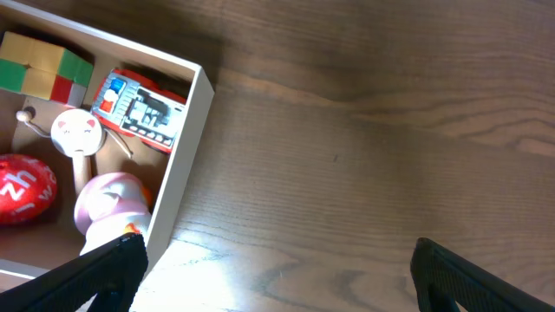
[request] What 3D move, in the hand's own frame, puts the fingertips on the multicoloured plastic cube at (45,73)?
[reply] left 20.2 centimetres, up 3.5 centimetres, forward 17.9 centimetres
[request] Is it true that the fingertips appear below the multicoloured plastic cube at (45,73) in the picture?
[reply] yes
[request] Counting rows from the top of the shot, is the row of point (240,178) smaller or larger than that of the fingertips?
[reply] smaller
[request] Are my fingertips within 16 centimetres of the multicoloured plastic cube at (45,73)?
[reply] no
